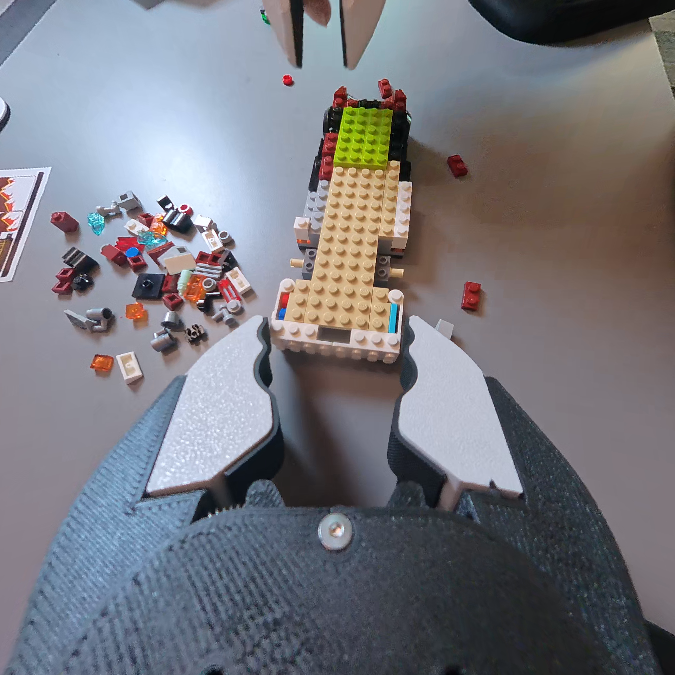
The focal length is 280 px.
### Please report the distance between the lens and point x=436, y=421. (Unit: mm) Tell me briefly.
In camera coordinates, point x=436, y=421 has a depth of 76mm.

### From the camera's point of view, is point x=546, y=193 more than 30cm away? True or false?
False

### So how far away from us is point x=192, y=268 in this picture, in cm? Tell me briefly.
Point x=192, y=268 lies at roughly 17.5cm from the camera.

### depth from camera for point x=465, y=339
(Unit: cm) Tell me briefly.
Along the camera's viewing axis, point x=465, y=339 is 15.5cm out.

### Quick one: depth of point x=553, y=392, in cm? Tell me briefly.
The distance between the lens and point x=553, y=392 is 14.3cm.

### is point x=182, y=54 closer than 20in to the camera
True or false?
True

